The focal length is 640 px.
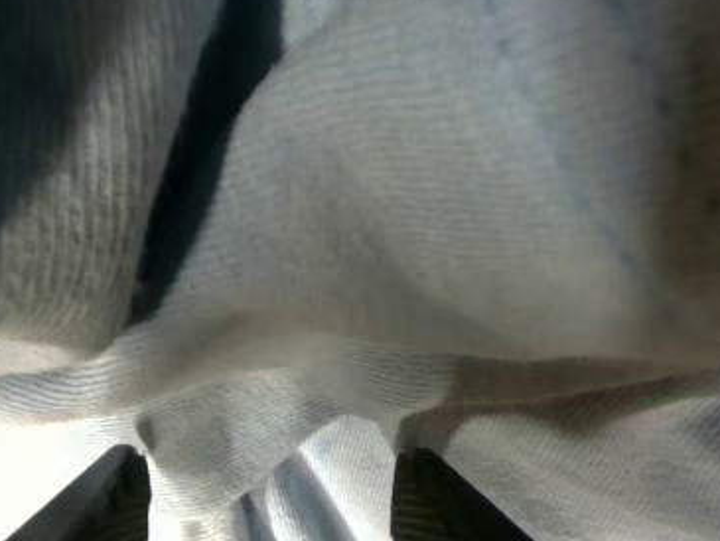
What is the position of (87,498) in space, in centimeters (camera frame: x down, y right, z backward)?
(2.6, -3.1, -7.0)

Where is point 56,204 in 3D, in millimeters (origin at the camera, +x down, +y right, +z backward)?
(-6, -26, -51)

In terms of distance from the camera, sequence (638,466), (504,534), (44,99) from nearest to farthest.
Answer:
(44,99)
(504,534)
(638,466)

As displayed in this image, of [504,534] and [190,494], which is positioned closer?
[504,534]

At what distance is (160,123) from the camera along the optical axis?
0.055 m

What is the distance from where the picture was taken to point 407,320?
68 mm

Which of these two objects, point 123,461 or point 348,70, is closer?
point 348,70

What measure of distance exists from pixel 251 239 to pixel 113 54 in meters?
0.021

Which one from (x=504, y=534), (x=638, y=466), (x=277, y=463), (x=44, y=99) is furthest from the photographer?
(x=277, y=463)

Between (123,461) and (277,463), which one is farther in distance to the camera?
(277,463)

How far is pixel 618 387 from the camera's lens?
3.40 inches

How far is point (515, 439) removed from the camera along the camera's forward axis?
9.7 cm

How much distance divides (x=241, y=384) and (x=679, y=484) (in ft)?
0.205

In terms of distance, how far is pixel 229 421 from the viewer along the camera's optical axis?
4.29 inches

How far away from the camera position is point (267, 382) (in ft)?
0.336

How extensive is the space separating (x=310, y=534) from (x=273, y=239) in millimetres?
90

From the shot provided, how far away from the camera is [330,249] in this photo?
0.202ft

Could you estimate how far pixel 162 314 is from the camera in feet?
0.227

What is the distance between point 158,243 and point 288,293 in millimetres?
15

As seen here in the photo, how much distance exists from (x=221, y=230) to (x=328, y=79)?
0.74 inches

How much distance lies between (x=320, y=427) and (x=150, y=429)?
31 millimetres

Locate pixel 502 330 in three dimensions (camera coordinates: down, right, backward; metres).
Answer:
(0.006, 0.013, -0.065)

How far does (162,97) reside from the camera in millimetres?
54
